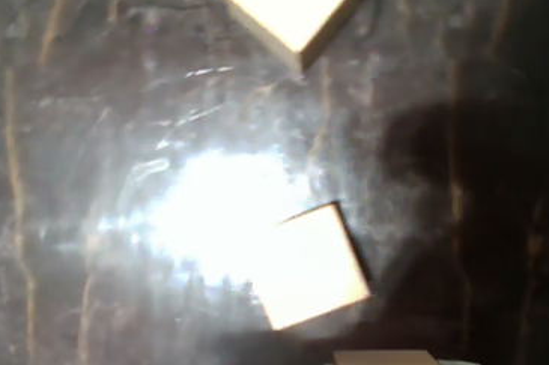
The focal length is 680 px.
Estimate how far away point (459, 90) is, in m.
0.222
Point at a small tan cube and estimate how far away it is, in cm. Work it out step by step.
Pixel: (307, 275)
Edges: (253, 288), (353, 249)
Span in the image = sqrt((353 - 253)^2 + (288 - 249)^2) = 107 px
Physical span: about 3.1 cm
Depth = focal length * physical span / span in the image = 680 * 3.1 / 107 = 19.7 cm
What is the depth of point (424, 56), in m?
0.222
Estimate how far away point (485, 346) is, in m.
0.226
